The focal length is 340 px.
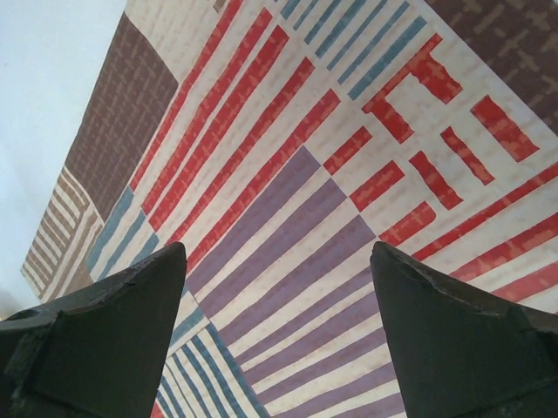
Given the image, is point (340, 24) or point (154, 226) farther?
point (154, 226)

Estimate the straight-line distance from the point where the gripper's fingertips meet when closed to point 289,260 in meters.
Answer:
0.080

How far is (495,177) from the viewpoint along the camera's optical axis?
0.153m

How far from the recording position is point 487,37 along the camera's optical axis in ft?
0.475

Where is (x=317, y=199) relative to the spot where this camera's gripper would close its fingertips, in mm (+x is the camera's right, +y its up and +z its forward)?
(24, 22, 57)

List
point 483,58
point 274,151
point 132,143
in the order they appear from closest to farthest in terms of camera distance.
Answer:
point 483,58 < point 274,151 < point 132,143

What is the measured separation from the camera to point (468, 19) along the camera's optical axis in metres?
0.147

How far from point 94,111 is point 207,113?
152 millimetres

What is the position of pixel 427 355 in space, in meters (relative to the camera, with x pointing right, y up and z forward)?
(0.040, -0.041, 0.094)

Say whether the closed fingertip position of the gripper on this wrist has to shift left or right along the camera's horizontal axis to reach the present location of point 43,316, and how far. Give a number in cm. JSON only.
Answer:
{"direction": "left", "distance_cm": 4.8}

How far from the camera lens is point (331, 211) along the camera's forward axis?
203 millimetres

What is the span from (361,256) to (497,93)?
0.104m

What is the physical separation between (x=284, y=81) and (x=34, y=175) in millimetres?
398

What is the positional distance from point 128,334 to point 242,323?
0.182m

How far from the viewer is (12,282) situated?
56.2 centimetres

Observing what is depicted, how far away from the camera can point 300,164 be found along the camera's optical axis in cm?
20.8

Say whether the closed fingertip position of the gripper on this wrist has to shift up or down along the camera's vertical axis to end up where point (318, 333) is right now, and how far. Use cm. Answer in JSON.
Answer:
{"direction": "down", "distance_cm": 6.6}

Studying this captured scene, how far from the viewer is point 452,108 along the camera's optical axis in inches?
6.20

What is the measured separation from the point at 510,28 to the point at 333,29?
3.23 inches

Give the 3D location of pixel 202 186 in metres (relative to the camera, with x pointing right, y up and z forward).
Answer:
(-0.061, 0.017, 0.262)

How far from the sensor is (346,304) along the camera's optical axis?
0.209 meters

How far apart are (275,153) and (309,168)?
0.085 ft

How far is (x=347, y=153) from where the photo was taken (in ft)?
0.626

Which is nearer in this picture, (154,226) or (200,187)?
(200,187)

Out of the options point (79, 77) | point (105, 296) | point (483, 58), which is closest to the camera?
point (105, 296)

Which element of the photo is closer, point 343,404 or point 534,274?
point 534,274

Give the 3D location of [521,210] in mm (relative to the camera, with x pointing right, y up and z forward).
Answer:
(107, -1, 150)
